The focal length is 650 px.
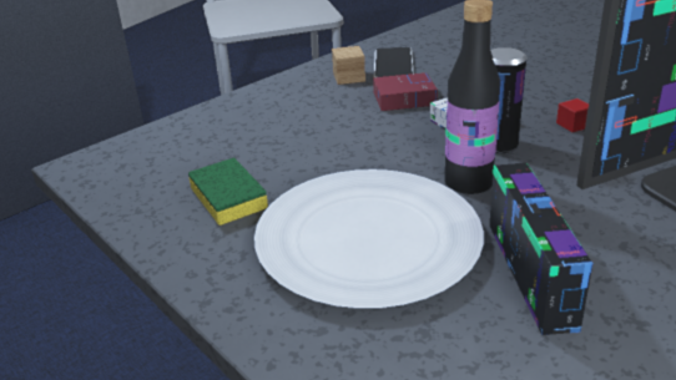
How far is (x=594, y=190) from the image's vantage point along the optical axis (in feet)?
2.630

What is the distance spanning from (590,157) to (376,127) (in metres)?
0.403

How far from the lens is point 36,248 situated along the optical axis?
75.15 inches

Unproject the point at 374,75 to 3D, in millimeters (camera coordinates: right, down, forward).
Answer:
(64, -198, 1111)

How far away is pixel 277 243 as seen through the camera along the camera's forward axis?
2.374 ft

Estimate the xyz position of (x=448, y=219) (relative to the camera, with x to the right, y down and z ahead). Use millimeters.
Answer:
(125, 33, 747)

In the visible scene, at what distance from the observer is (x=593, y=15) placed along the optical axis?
1.329 metres

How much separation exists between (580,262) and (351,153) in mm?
402

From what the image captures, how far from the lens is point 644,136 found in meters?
0.626

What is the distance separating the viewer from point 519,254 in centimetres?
65.0

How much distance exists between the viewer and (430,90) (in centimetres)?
100.1

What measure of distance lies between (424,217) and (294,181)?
0.185 m

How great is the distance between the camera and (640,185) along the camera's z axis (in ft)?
2.643
